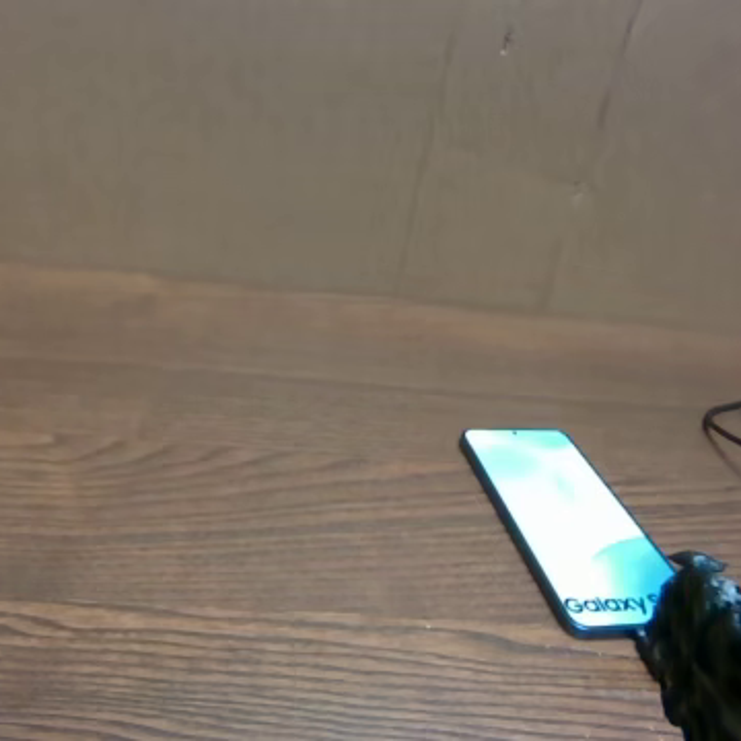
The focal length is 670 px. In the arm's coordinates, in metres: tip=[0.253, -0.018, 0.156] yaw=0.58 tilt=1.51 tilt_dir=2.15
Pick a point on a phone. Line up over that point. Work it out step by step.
Phone: at (597, 565)
Spot straight below the gripper: below the image
Gap right in the image: about 0.179 m
Gap up in the image: about 0.184 m
Image right, in the arm's axes = (cos(yaw), sin(yaw)) = (cos(0.58), sin(0.58)) = (0.836, 0.548)
Image up, in the arm's axes = (-sin(yaw), cos(yaw)) = (-0.548, 0.836)
Move = gap right * image right + gap up * image up = 0.179 * (0.836, 0.548) + 0.184 * (-0.548, 0.836) = (0.049, 0.252) m
New position = tip + move = (0.253, -0.018) + (0.049, 0.252) = (0.302, 0.234) m
Distance to move = sqrt(0.049^2 + 0.252^2) = 0.257 m
Already lined up (within 0.02 m)? 0.257 >= 0.02, so no
